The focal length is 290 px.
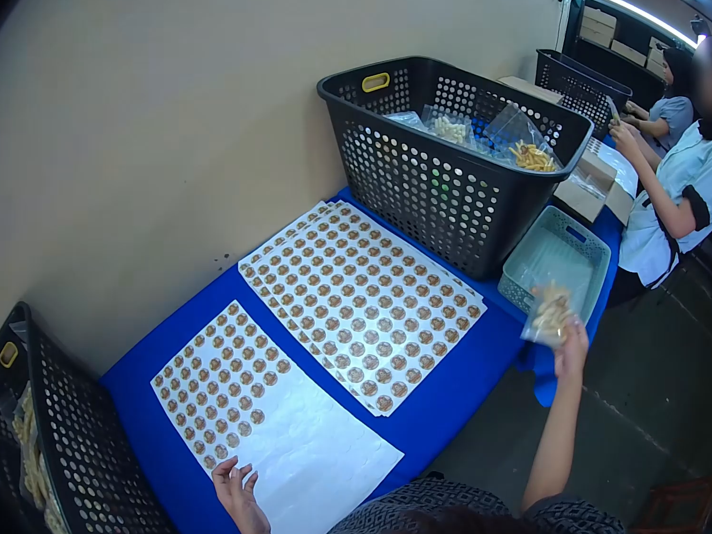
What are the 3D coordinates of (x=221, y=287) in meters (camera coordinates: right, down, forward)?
(-0.343, 0.053, 0.683)

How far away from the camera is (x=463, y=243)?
550mm

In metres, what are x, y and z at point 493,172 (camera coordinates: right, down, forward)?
(0.192, -0.133, 0.364)

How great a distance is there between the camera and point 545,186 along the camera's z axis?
371 mm

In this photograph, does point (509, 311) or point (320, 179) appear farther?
point (320, 179)

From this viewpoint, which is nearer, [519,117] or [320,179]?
[519,117]

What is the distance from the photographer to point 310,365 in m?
0.550

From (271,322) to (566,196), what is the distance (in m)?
0.843

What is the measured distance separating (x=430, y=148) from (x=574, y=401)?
461 millimetres

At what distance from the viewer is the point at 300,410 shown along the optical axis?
1.649 feet

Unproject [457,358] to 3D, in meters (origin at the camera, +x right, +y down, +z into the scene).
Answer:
(0.198, 0.182, 0.531)

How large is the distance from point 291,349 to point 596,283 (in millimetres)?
724

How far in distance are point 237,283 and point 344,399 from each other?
0.381 meters

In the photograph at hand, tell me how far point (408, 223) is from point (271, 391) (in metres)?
0.472

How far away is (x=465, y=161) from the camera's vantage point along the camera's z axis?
15.29 inches

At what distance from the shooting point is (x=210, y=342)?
594 mm

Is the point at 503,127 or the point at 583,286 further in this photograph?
the point at 503,127

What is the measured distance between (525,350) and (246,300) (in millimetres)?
668

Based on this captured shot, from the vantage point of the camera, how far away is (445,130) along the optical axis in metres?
0.767

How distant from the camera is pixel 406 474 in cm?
41.7

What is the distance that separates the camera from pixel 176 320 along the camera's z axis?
634mm
